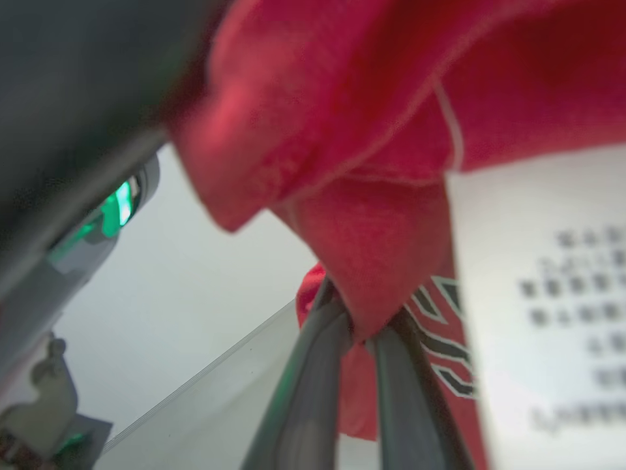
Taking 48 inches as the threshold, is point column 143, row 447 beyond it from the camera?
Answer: no
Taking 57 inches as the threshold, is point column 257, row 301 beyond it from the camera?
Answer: no
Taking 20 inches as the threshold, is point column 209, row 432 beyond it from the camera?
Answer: yes
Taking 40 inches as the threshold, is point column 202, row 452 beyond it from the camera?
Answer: no
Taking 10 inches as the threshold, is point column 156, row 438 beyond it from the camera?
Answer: yes
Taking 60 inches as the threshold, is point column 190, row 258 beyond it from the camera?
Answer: no
